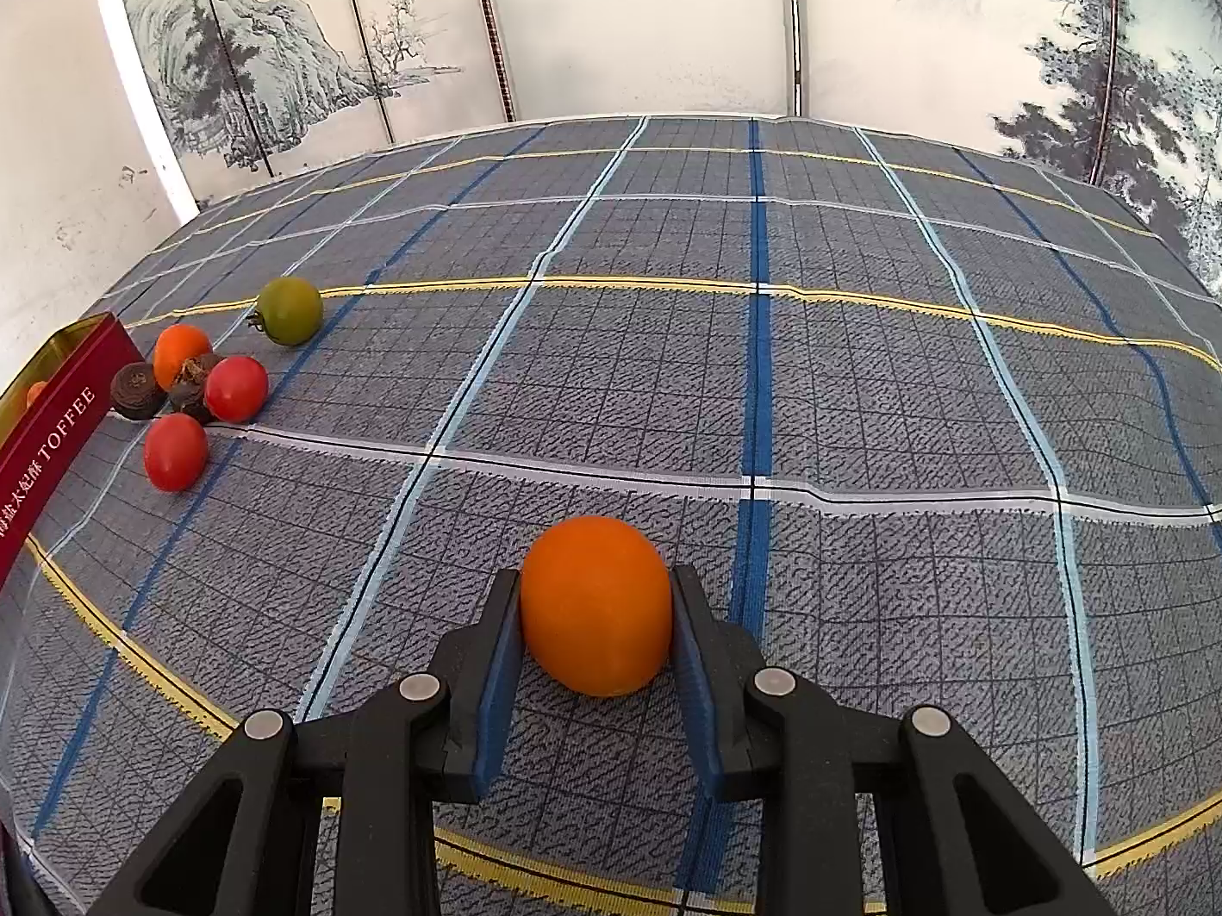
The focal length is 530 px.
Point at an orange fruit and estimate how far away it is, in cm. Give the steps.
Location: (592, 588)
Edges: (520, 606), (670, 606)
Span in pixels = 670 - 520 = 150 px
True span ≈ 3.0 cm
Distance from the camera = focal length * true span / span in pixels = 530 * 3.0 / 150 = 10.6 cm
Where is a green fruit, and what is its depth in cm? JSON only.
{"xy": [286, 313], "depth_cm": 22.4}
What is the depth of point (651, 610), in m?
0.101
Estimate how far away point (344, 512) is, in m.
0.162
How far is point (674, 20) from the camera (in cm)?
61.0
